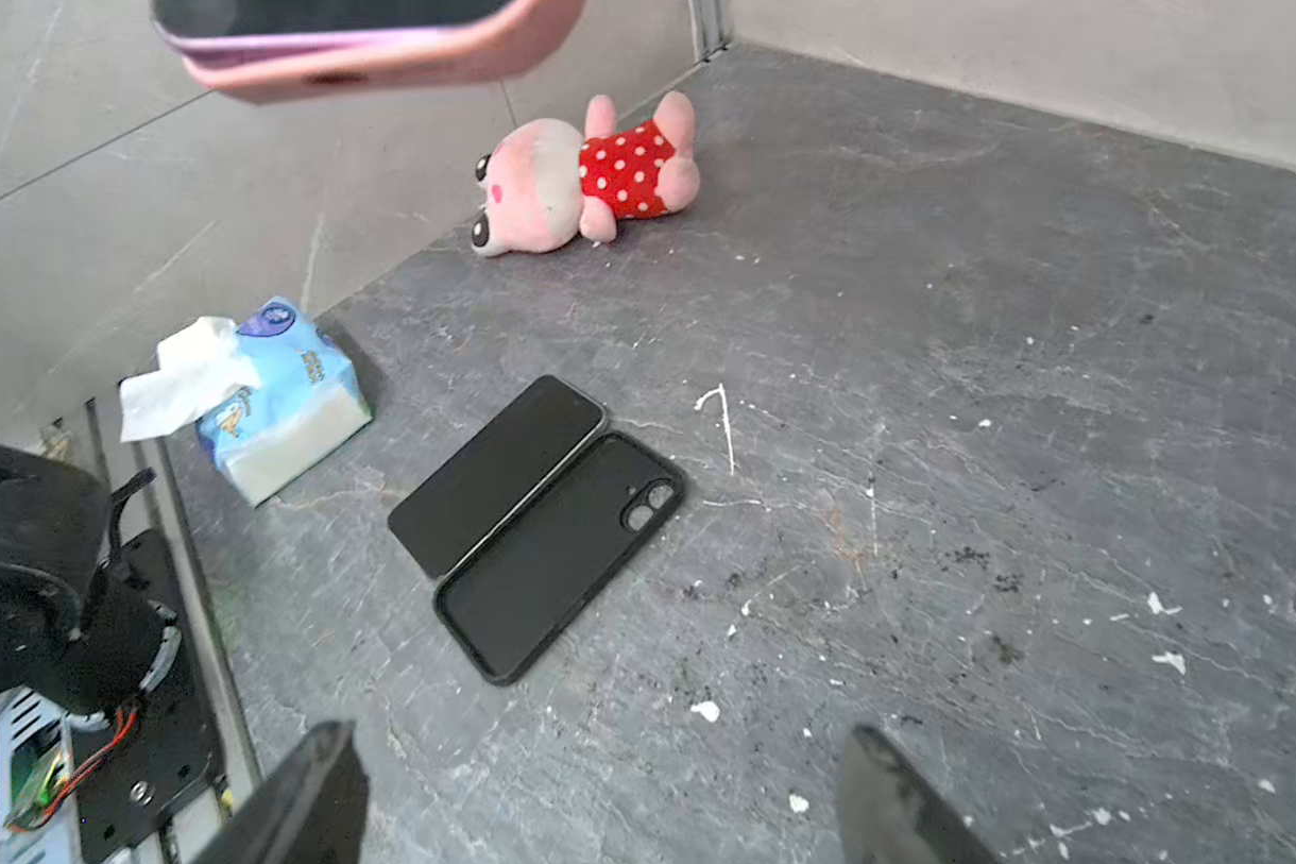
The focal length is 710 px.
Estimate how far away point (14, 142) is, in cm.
54.6
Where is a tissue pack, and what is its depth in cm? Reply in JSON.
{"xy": [275, 429], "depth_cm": 48.7}
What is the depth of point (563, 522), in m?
0.42
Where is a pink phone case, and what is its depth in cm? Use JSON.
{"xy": [488, 48], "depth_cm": 9.6}
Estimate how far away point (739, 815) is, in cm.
30.0
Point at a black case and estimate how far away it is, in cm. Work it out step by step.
Location: (530, 579)
Opposite edges: (463, 647), (655, 455)
Span in pixels = sqrt((655 - 463)**2 + (647 - 455)**2) = 272 px
Real span ~ 14.9 cm
Distance = focal length * real span / span in pixels = 710 * 14.9 / 272 = 38.9 cm
